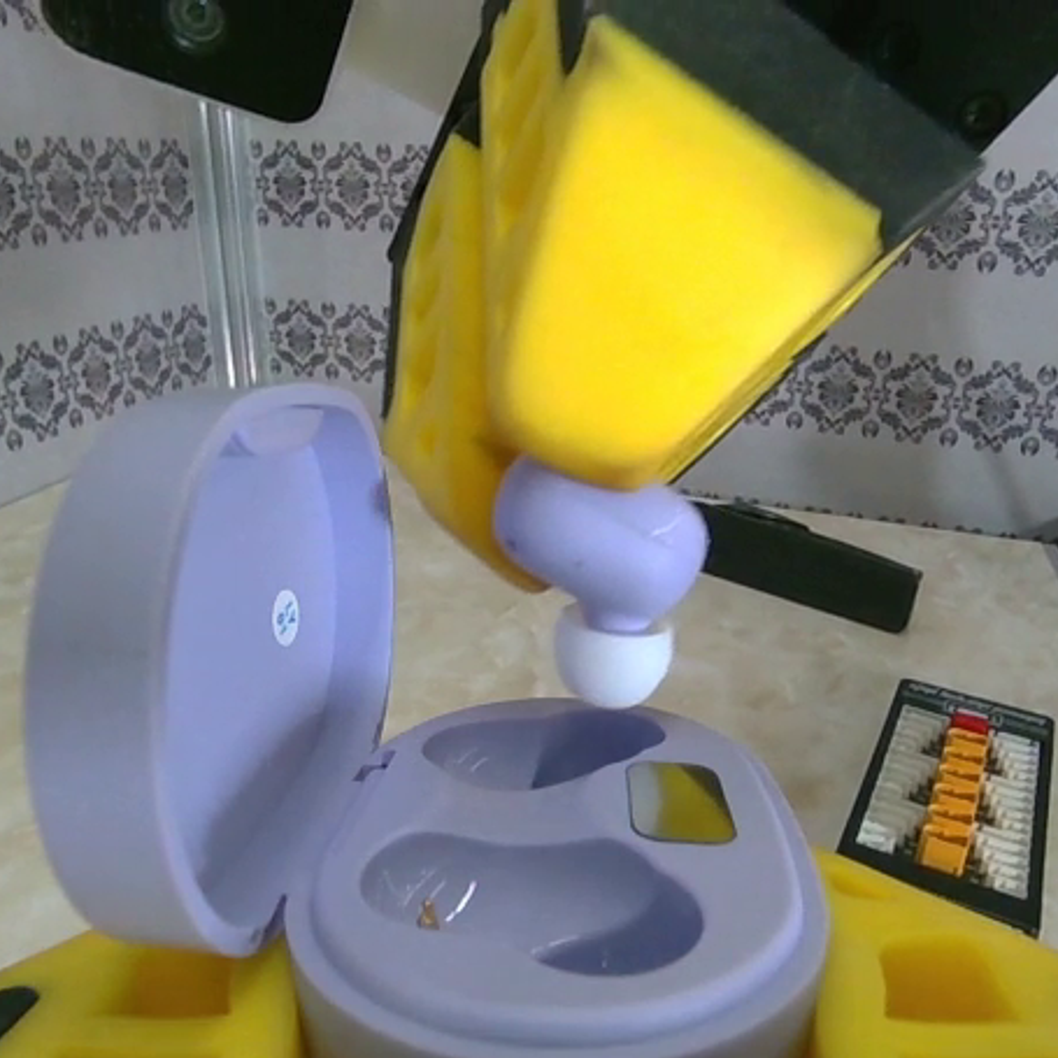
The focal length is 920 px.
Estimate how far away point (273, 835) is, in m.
0.078
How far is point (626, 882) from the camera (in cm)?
7.2
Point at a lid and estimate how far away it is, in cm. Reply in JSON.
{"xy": [201, 726], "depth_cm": 7.0}
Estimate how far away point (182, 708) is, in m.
0.067
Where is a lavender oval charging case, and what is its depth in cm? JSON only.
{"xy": [542, 905], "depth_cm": 7.2}
